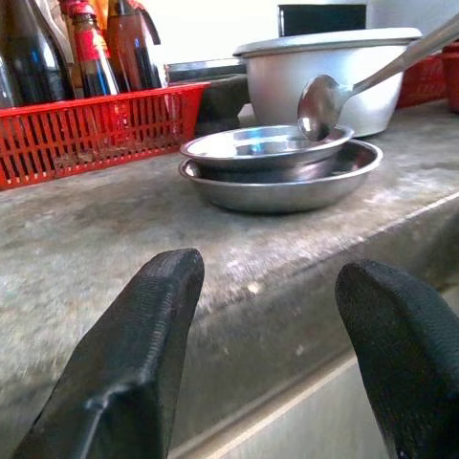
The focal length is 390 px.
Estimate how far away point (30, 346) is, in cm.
16.6
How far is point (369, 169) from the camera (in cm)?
26.4
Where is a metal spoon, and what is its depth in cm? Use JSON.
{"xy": [324, 98], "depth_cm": 34.4}
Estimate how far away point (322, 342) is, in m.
0.243
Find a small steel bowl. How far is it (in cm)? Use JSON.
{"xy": [252, 143], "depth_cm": 37.1}
